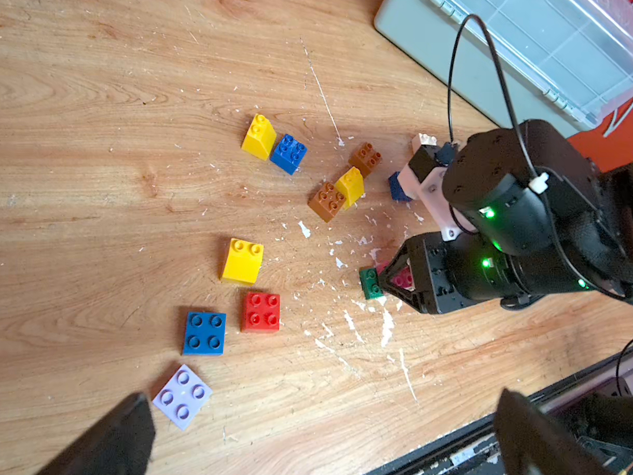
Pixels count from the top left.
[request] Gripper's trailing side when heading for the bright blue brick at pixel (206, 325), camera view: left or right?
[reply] Right.
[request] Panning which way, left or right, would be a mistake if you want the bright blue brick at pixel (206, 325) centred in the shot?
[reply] Right.
